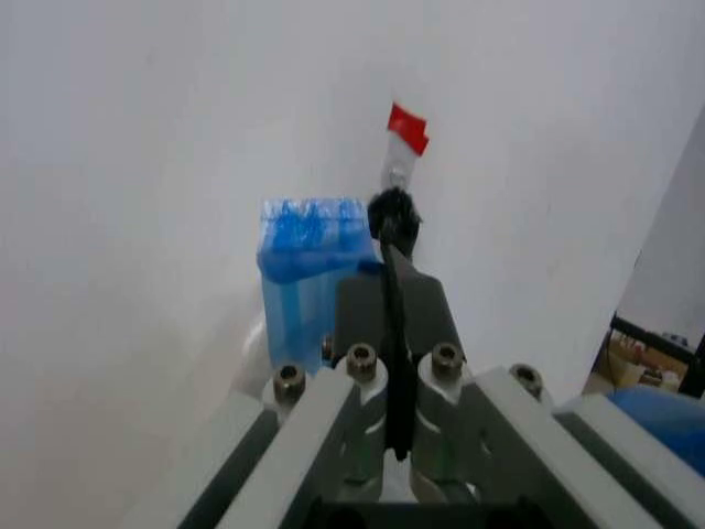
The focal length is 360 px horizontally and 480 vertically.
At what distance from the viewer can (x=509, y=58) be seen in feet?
1.618

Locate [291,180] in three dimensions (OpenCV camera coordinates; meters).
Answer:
(-0.071, -0.080, 0.439)

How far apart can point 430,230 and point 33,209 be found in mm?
468

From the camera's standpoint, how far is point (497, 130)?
0.513 meters

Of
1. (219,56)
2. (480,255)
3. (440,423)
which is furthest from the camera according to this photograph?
(480,255)

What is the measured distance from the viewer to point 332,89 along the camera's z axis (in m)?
0.431

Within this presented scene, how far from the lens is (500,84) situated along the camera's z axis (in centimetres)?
49.8

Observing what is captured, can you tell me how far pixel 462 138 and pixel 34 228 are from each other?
0.514 m

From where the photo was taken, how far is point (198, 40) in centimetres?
37.8

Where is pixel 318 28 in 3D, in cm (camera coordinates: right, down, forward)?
(-3.5, -20.7, 41.1)

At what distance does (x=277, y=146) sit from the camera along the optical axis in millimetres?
425

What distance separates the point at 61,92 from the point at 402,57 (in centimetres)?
37.2

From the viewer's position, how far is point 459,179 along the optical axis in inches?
20.16

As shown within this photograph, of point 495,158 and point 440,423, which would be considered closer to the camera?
point 440,423

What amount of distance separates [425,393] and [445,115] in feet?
1.461

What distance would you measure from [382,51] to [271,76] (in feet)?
0.456

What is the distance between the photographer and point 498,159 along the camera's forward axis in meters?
0.525

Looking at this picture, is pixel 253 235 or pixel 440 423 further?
pixel 253 235

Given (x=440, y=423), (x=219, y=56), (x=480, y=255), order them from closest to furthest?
(x=440, y=423) < (x=219, y=56) < (x=480, y=255)

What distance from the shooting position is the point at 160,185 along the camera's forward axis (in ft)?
1.298

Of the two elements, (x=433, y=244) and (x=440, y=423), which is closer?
(x=440, y=423)

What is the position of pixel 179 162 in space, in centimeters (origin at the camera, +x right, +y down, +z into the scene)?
(-19.0, -8.7, 39.6)

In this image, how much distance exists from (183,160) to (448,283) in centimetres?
38.6
